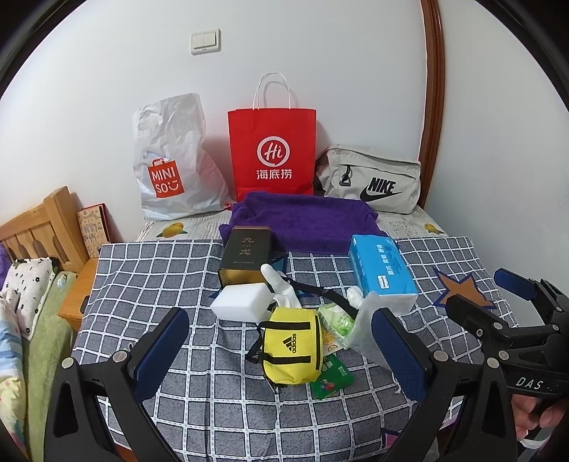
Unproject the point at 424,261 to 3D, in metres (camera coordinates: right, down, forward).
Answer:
(0.332, 0.033, 0.426)

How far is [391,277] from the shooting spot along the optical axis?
1.037ft

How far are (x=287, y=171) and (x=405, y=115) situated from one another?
52.8cm

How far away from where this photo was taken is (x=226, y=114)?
1.849 ft

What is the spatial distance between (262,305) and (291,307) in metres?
0.040

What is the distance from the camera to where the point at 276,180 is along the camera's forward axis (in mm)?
590

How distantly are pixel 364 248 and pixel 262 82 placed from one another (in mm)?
554

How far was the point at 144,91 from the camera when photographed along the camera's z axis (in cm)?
45.7

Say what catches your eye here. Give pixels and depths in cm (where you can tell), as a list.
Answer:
- white sponge block [242,301]: 28.0 cm
- wooden headboard [39,230]
- purple towel [305,220]: 55.1 cm
- white glove [281,288]: 33.6 cm
- dark tin [245,256]: 34.9 cm
- checked cloth [170,269]: 39.9 cm

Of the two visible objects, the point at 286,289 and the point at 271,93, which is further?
the point at 271,93

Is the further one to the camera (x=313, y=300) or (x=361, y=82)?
(x=361, y=82)

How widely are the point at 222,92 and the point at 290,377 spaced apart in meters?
0.709

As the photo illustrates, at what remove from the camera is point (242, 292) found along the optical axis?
297mm

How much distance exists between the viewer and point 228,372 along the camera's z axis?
24.1 centimetres

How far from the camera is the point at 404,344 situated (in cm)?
7.3

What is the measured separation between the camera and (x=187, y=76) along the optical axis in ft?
1.523

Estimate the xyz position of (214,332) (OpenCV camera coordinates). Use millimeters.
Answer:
(-96, 123, 289)
